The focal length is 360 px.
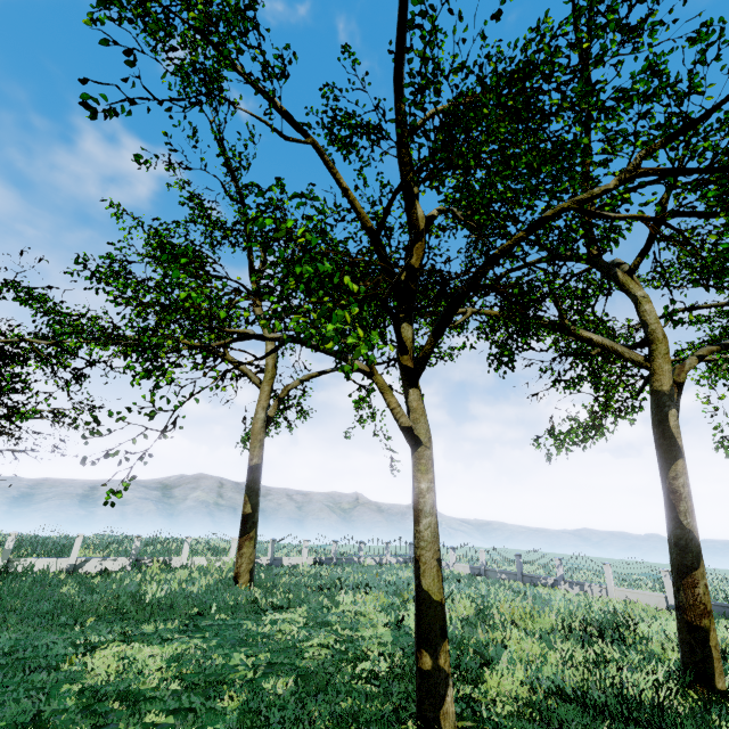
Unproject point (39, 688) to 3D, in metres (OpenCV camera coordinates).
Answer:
(-7.38, 7.36, 8.27)

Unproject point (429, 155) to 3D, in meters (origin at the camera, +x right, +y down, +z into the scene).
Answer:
(1.70, -5.43, 9.46)

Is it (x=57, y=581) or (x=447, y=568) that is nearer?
(x=57, y=581)

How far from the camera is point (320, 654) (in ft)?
37.4

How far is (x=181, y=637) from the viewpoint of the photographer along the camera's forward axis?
12219 mm

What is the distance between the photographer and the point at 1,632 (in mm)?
11281

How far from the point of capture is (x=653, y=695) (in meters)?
9.11

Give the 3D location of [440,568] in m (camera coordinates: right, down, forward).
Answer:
(1.81, 4.87, 8.69)

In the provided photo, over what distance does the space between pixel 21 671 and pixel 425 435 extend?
462 inches

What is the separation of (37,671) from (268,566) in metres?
21.5

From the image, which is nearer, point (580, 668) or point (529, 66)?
point (529, 66)

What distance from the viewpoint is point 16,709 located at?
24.0 ft

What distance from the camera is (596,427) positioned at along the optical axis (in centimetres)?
1748

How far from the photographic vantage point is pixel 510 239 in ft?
28.8

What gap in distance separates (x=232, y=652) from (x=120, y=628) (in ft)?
15.0

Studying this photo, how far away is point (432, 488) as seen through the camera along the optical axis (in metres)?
9.61

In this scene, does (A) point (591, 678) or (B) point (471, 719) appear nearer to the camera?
(B) point (471, 719)

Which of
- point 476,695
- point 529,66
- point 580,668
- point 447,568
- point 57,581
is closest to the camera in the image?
point 529,66

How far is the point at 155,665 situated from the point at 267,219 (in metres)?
12.0

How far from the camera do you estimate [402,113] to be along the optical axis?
30.0 ft

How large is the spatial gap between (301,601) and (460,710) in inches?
470

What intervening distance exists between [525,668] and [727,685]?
5.38m

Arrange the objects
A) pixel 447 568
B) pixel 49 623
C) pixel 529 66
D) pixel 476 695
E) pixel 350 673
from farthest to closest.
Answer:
1. pixel 447 568
2. pixel 49 623
3. pixel 350 673
4. pixel 476 695
5. pixel 529 66
